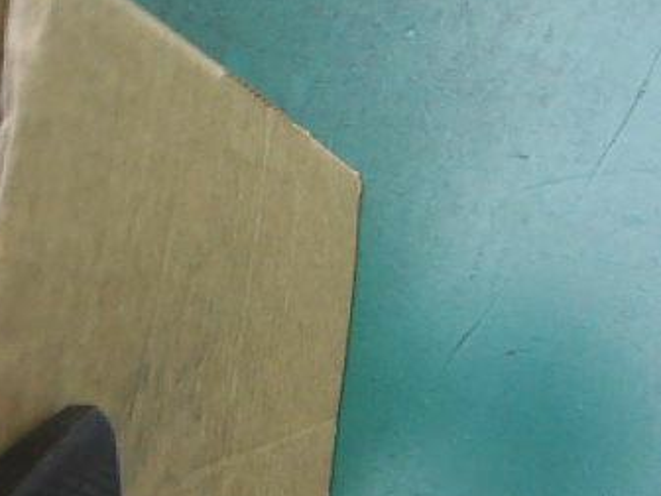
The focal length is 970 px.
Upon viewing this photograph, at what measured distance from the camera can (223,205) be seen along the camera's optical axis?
0.167 m

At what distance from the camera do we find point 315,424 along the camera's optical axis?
0.843ft

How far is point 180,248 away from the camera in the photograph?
152mm

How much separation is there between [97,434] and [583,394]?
0.598ft

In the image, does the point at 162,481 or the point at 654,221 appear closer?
the point at 162,481

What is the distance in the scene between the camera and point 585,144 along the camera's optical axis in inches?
10.70

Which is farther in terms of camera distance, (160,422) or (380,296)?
(380,296)

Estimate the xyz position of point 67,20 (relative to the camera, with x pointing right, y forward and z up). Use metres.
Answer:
(-0.029, 0.111, 0.026)

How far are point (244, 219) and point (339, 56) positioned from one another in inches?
4.78

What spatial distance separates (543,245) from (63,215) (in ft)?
0.591

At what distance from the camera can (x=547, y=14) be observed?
276 mm

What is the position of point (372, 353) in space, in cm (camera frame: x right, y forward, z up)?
(1.2, 28.1, -3.0)

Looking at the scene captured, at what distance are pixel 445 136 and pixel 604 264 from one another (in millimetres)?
58

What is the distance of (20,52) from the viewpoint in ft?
0.345

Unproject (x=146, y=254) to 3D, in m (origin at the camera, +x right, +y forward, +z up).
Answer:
(-0.026, 0.141, -0.001)

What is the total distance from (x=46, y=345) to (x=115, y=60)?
0.036 meters

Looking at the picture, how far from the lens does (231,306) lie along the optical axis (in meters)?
0.178

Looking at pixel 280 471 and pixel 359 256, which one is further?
pixel 359 256

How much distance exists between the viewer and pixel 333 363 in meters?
0.268

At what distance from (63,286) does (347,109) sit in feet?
0.577

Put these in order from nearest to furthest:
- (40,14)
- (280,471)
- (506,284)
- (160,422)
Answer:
(40,14)
(160,422)
(280,471)
(506,284)

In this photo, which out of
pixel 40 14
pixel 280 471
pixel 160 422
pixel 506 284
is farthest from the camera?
pixel 506 284

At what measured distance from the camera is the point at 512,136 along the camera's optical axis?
27.6 cm
